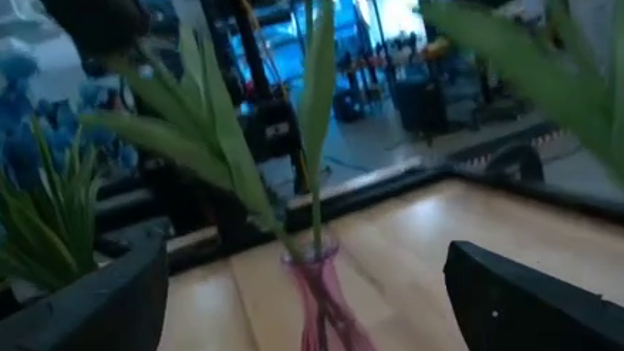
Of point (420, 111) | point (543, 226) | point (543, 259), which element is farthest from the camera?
point (420, 111)

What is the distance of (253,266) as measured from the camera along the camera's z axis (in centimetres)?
63.4

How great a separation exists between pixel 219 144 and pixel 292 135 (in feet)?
0.97

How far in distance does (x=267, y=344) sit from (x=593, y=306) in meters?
0.40

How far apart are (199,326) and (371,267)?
8.18 inches

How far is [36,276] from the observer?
0.945ft

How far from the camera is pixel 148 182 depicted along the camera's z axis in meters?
1.05

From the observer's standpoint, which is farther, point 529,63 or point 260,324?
point 260,324

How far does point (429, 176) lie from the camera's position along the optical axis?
2.550ft

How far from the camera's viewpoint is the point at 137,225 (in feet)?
3.39

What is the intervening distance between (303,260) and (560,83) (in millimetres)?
160

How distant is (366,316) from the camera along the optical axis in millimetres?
448

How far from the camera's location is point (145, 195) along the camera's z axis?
3.379 feet

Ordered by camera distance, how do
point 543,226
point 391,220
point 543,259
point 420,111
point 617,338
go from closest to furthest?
point 617,338, point 543,259, point 543,226, point 391,220, point 420,111

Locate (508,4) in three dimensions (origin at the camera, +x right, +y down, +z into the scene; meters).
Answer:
(1.785, -1.567, 4.409)

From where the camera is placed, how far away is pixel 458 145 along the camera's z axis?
13.138 feet

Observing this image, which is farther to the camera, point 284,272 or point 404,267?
point 284,272

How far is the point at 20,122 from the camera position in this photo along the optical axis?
0.28 m

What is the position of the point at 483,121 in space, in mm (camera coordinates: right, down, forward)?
(1633, -518, 4590)

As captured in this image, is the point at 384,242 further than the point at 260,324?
Yes

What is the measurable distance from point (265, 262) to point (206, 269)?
0.314 feet

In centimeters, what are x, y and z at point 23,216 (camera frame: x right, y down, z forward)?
(-17.9, 2.6, 26.9)

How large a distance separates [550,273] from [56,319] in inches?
18.26
